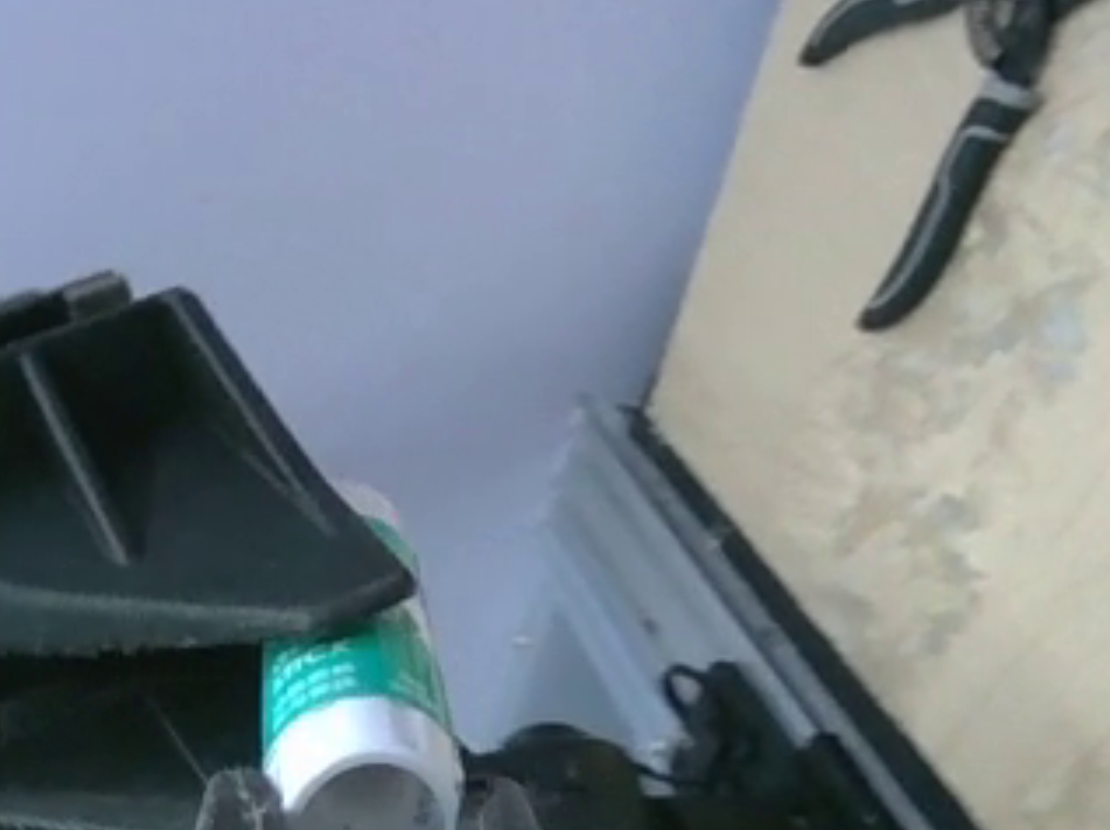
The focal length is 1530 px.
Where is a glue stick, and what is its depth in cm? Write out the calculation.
Location: (365, 765)
Endpoints: (283, 797), (457, 758)
Span in pixels = √((457 − 283)² + (797 − 758)²) = 178 px
Actual span ≈ 1.6 cm
Distance = focal length × actual span ÷ span in pixels = 1530 × 1.6 ÷ 178 = 13.8 cm
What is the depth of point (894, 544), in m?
0.56
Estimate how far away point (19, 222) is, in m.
0.65
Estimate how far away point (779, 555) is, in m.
0.63
